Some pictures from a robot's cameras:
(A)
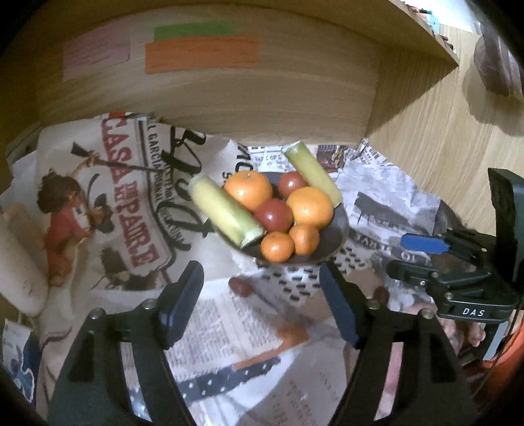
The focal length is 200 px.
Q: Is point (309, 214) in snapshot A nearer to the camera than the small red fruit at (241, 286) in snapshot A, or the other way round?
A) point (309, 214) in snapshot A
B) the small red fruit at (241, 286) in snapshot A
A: B) the small red fruit at (241, 286) in snapshot A
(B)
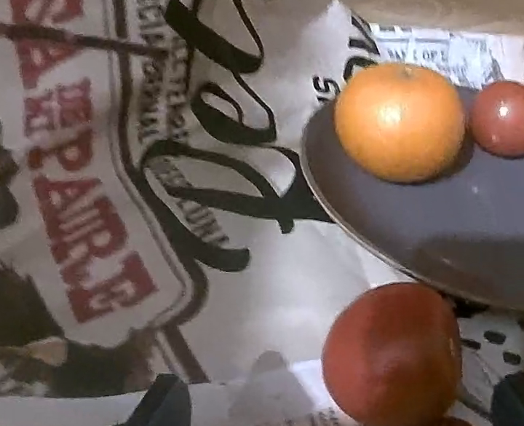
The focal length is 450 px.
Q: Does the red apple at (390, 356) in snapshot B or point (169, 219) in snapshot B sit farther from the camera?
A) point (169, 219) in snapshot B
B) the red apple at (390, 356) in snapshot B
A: A) point (169, 219) in snapshot B
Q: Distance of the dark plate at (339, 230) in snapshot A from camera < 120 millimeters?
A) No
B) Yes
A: A) No
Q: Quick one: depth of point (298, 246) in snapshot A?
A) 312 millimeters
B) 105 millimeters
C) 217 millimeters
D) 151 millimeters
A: C) 217 millimeters
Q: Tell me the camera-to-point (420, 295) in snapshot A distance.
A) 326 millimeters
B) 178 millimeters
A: B) 178 millimeters
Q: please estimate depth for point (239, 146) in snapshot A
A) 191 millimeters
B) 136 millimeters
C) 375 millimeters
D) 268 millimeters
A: C) 375 millimeters
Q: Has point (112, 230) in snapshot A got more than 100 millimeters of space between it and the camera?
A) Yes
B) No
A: A) Yes
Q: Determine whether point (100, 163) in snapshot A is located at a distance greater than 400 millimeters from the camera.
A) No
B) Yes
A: A) No
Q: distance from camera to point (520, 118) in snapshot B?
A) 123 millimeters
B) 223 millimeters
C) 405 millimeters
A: B) 223 millimeters
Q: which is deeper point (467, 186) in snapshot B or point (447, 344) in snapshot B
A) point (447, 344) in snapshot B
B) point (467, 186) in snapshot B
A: B) point (467, 186) in snapshot B
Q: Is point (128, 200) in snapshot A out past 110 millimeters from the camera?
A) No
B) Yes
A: B) Yes
